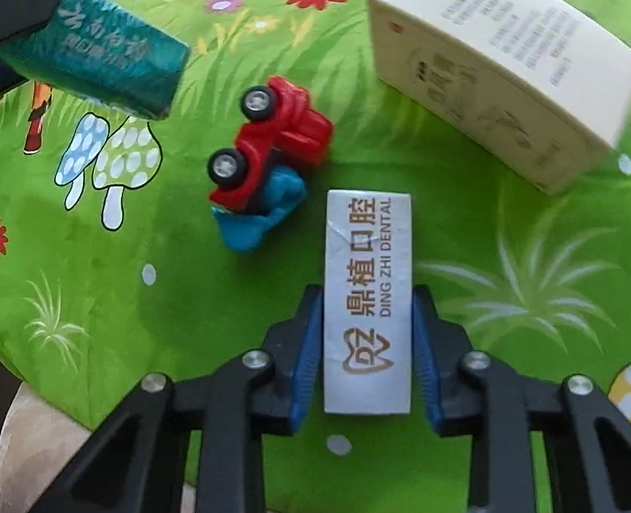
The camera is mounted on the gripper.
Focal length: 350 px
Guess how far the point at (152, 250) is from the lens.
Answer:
I'd say 15.4 centimetres.
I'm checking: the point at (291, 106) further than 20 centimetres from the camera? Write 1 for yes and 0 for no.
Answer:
0
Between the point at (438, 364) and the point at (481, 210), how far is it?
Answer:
They're about 7.2 centimetres apart.
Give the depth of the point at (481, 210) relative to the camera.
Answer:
Approximately 12.4 centimetres.
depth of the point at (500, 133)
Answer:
About 10.6 centimetres.
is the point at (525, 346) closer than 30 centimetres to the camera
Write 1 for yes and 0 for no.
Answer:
1
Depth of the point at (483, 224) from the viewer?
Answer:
About 12.4 centimetres from the camera.
